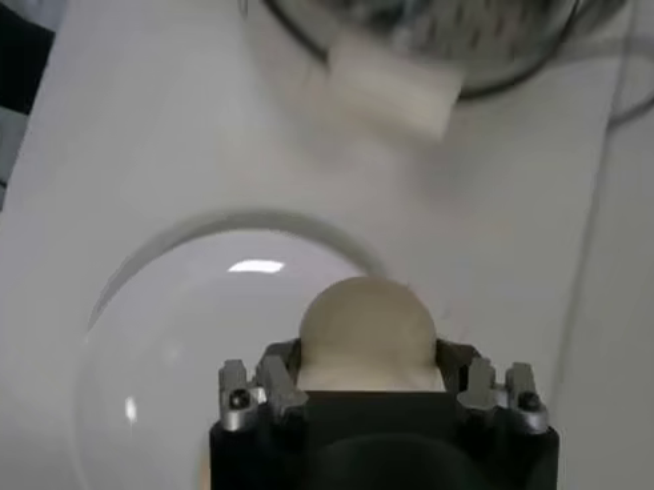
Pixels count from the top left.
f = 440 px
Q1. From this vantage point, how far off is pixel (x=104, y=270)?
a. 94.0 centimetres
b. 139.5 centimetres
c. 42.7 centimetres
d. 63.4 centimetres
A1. c

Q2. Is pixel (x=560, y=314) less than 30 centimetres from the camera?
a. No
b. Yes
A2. a

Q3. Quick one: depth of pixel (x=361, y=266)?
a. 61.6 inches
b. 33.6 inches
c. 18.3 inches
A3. c

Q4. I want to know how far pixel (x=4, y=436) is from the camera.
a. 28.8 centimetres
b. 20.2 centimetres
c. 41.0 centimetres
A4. c

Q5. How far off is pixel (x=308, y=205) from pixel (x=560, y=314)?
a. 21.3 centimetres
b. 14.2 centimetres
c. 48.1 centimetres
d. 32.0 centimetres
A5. d

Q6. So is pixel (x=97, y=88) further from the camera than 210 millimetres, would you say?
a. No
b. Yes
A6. b

